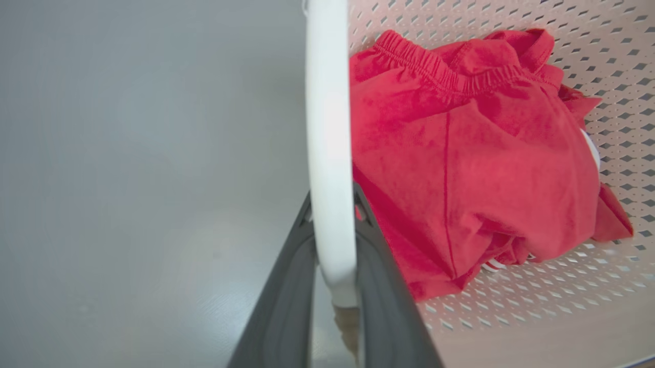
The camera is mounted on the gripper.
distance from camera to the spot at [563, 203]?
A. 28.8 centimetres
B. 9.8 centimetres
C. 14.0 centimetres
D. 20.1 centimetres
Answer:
C
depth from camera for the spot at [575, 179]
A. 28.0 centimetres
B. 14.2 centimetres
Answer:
B
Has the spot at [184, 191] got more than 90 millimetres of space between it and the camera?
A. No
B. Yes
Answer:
B
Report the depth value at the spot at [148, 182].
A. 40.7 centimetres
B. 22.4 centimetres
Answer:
B
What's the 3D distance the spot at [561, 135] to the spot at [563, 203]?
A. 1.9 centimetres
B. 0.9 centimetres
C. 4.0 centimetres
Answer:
C
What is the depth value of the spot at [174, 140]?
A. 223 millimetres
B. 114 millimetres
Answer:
A
